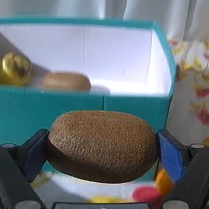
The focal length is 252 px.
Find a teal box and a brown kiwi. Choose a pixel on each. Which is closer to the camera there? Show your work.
Teal box: at (18, 113), depth ≈ 20.8 cm
Brown kiwi: at (103, 151), depth ≈ 11.0 cm
Depths: 11.0 < 20.8
Closer to the camera: brown kiwi
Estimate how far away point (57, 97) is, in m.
0.194
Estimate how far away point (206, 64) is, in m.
0.462
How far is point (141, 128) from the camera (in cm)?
12.2
